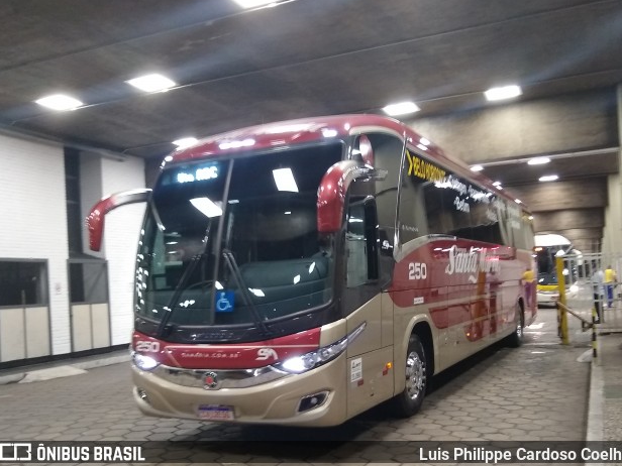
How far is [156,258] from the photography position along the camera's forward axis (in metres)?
5.94

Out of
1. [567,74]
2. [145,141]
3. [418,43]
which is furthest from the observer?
[145,141]

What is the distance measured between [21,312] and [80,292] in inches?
89.3

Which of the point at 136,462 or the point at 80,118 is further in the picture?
the point at 80,118

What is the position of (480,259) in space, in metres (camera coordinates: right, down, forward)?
(2.90, 0.46, 9.81)

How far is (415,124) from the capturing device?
1425cm

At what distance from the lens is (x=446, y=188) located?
844cm

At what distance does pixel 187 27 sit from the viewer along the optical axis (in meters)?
8.42

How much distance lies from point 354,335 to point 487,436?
1.94 m

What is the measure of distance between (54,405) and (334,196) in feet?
21.8

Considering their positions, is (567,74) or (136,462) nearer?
(136,462)

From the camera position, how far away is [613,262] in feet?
45.8

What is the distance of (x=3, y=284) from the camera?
42.1 feet

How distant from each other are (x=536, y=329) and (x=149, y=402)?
14222mm

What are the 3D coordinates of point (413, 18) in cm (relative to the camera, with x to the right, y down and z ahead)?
(153, -319, 851)

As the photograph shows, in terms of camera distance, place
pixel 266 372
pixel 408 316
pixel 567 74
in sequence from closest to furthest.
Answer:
pixel 266 372
pixel 408 316
pixel 567 74

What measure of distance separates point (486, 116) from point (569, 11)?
5.12 metres

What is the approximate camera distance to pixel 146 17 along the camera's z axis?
26.3 ft

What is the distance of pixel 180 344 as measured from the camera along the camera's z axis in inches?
214

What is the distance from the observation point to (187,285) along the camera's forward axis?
5.58 meters

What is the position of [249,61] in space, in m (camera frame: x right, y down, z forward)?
(-1.06, -3.00, 9.97)

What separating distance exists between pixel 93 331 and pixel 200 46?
900cm

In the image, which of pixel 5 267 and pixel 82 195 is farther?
pixel 82 195
